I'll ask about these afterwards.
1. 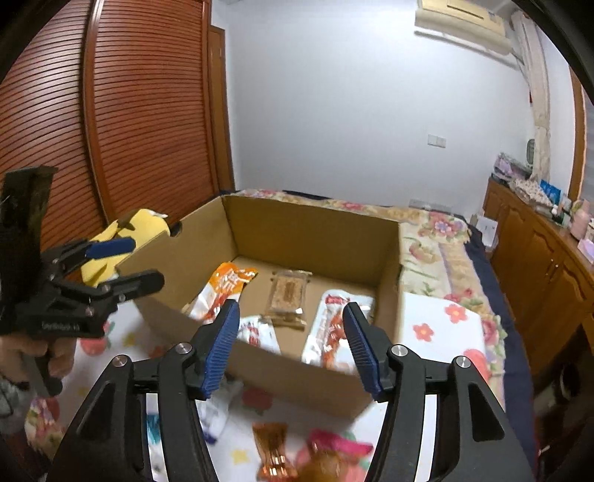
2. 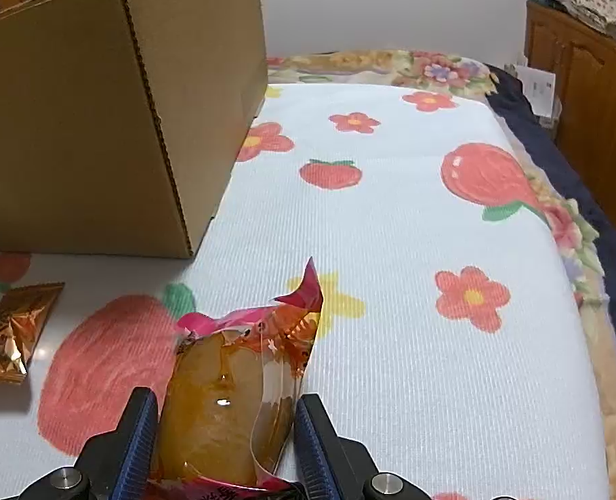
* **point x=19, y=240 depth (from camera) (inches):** 7.0
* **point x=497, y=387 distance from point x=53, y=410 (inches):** 6.3
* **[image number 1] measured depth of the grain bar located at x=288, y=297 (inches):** 12.7
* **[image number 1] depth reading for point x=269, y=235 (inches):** 15.3
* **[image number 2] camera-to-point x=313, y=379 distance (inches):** 5.4
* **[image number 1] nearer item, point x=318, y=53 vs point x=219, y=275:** point x=219, y=275
